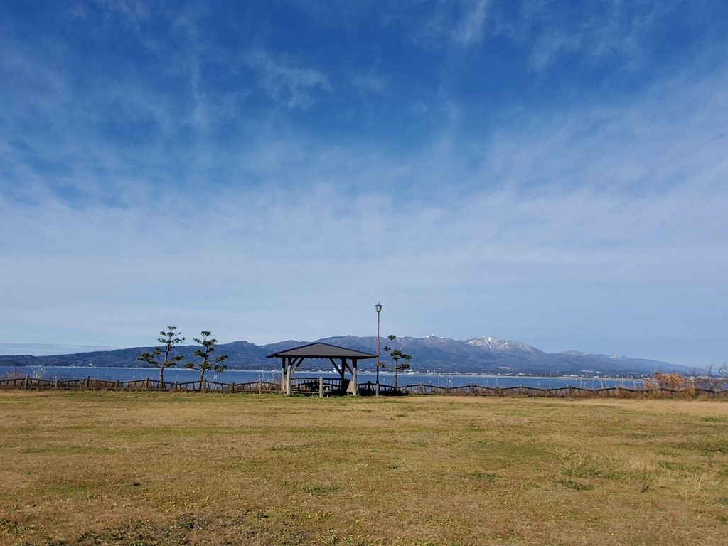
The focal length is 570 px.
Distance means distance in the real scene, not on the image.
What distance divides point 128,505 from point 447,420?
1644 centimetres

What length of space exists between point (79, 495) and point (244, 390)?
32.8 m

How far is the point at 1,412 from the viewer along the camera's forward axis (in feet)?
73.3

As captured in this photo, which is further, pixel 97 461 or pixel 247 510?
pixel 97 461

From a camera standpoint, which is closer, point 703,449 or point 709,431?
point 703,449

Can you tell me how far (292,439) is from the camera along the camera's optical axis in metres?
16.6

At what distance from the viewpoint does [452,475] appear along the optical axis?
38.3 feet

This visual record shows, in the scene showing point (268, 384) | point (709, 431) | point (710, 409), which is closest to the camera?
point (709, 431)

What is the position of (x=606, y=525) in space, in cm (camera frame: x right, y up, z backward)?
(343, -359, -841)

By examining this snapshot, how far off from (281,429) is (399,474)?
8448 mm

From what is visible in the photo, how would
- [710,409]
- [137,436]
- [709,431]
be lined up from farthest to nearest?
[710,409] → [709,431] → [137,436]

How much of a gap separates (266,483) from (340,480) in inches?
56.5

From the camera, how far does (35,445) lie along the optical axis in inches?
553

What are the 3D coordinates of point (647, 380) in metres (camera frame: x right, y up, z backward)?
(27.31, -10.49, -57.62)

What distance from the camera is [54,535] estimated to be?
6.98m

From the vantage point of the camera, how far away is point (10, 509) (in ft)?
26.4

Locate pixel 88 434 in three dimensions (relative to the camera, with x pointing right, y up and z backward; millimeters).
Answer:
(-8164, -4801, -16329)

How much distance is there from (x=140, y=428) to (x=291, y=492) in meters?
10.5

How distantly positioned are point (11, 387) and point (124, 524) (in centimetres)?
3717

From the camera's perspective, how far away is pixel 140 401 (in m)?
30.5

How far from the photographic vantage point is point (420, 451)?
1470 cm

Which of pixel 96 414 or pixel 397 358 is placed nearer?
pixel 96 414

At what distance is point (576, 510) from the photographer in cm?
914
